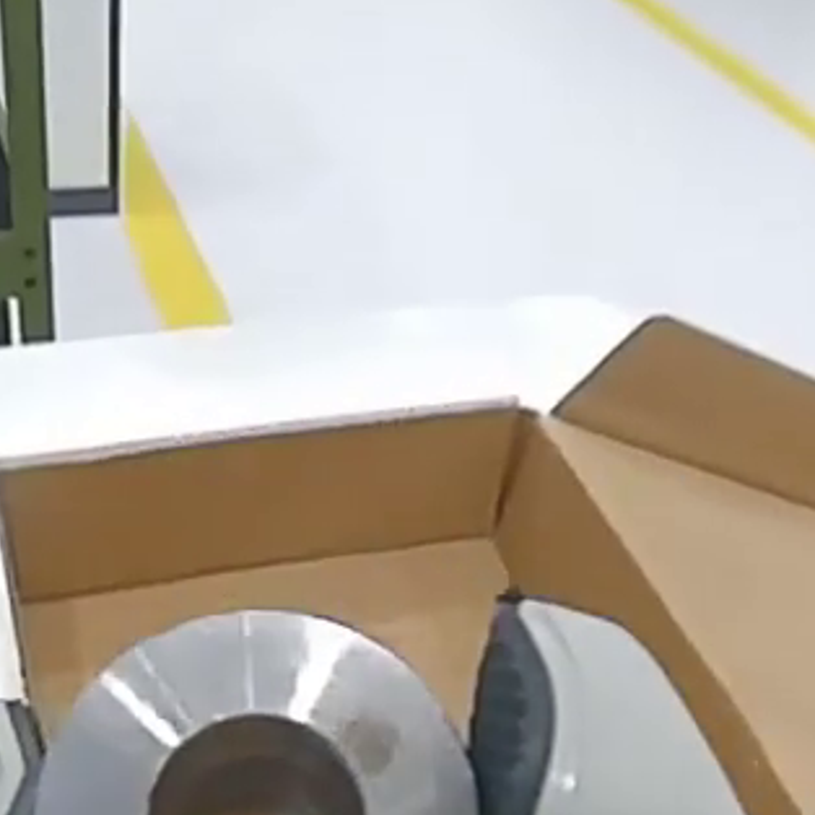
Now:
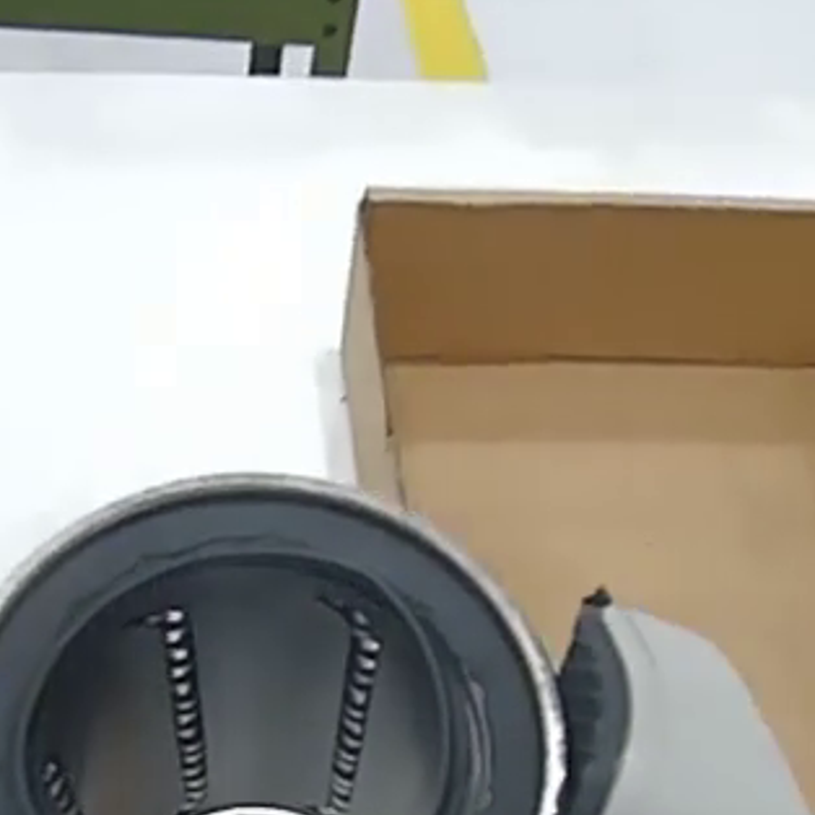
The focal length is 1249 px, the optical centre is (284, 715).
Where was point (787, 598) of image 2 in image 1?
hidden
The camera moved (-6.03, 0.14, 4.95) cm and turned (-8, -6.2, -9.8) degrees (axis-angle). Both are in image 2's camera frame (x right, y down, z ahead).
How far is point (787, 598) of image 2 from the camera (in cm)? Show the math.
Match in image 1: hidden, so can't triangulate
Estimated depth ~ 39.7 cm
